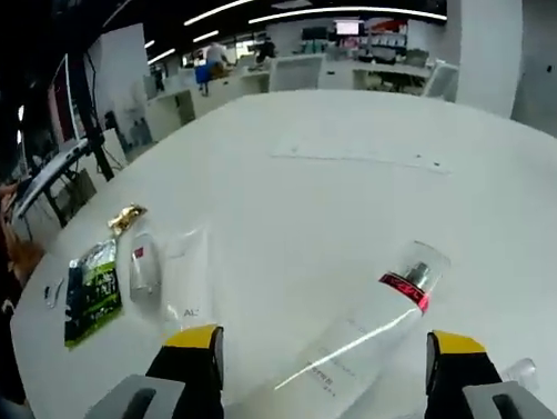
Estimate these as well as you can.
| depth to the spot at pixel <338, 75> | 72 in |
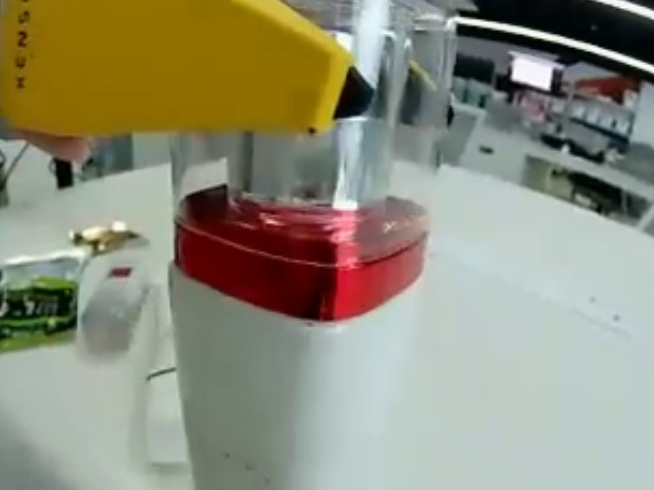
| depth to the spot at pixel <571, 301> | 15 in |
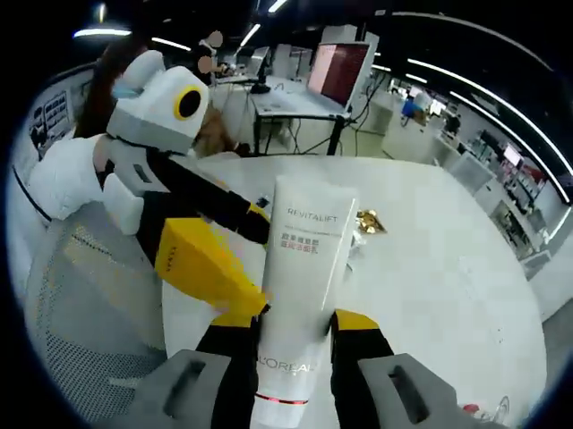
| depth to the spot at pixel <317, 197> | 5 in |
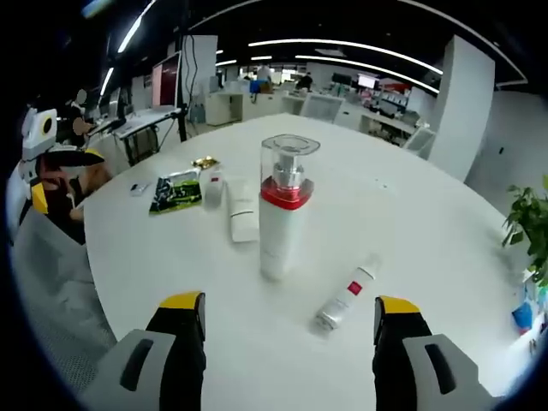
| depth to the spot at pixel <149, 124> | 18 in |
